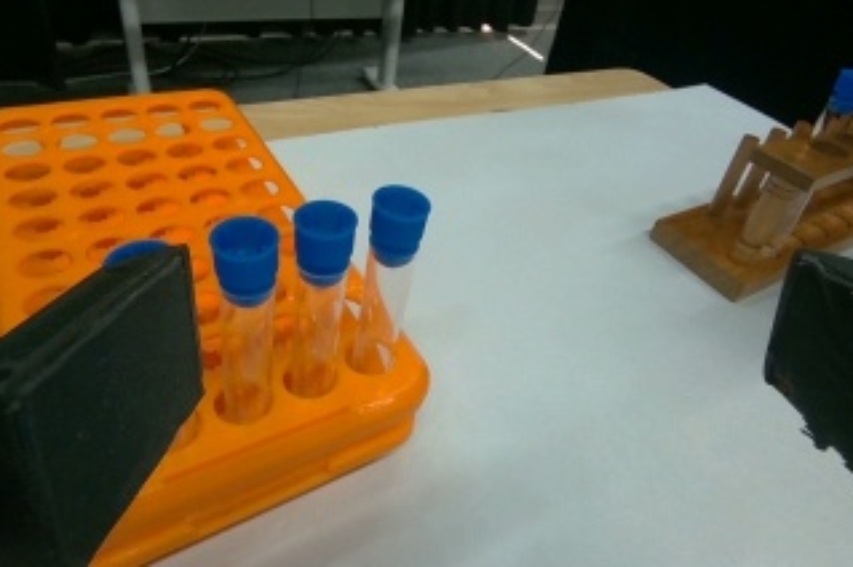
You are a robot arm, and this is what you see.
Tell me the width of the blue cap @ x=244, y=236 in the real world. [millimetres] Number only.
14
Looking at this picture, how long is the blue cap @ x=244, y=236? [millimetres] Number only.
21
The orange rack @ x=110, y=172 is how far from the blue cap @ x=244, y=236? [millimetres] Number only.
163
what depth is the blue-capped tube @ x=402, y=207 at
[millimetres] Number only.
160
